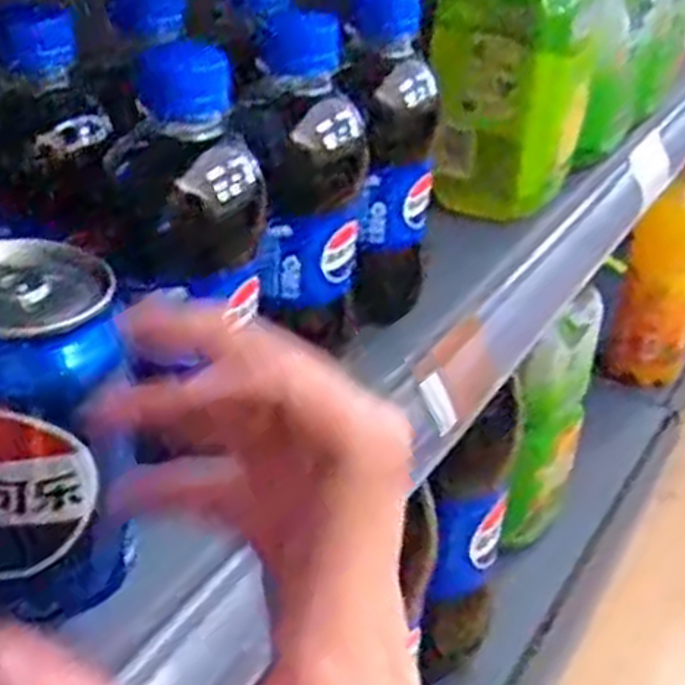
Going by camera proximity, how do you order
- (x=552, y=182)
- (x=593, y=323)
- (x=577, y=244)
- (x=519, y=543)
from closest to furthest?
(x=552, y=182)
(x=577, y=244)
(x=593, y=323)
(x=519, y=543)

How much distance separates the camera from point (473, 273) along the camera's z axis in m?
0.64

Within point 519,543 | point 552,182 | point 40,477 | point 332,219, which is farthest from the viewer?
point 519,543

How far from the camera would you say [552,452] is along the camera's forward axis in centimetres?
96.3

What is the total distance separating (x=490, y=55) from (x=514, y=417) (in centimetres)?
26.6

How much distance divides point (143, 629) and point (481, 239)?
1.175 ft

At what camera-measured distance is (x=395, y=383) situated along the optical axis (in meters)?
0.50

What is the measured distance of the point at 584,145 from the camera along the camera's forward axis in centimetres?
68.6

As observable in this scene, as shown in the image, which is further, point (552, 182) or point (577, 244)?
point (577, 244)

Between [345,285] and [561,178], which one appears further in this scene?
[561,178]

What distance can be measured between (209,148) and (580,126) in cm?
35.6

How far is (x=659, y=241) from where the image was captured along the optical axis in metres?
1.16

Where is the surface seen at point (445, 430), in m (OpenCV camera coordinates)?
(0.049, 0.042, 0.514)

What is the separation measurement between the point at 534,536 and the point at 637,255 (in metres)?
0.35

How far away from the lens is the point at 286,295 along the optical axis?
1.453ft

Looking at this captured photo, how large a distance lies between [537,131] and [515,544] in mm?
509

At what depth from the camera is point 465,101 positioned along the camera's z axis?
60.6 cm

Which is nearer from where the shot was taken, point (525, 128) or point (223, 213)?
point (223, 213)

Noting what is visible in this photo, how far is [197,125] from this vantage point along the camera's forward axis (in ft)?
1.23

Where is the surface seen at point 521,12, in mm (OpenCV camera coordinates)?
(96, -178, 574)

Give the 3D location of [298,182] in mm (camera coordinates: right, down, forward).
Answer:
(-18, -64, 430)

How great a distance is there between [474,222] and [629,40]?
6.76 inches

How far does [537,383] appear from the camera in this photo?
912 mm
